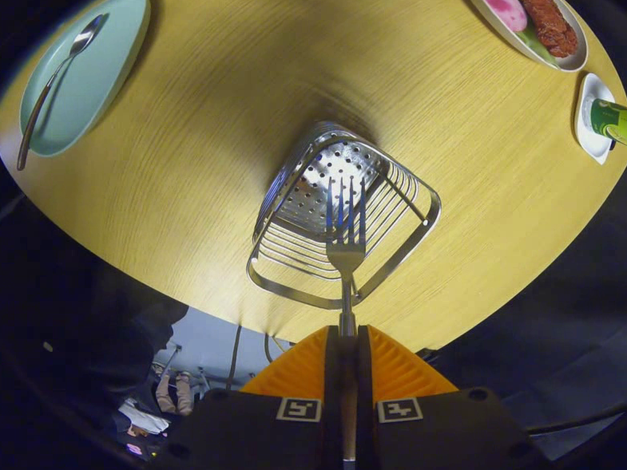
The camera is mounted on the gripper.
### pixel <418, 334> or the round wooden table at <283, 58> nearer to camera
The round wooden table at <283, 58>.

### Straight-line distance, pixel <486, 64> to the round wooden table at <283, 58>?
Around 18.2 centimetres.

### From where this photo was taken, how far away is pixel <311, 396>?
Around 7.9 centimetres.

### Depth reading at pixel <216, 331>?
Around 128.7 centimetres.

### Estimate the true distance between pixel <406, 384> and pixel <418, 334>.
Around 33.7 centimetres.

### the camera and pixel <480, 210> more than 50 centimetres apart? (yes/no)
No.

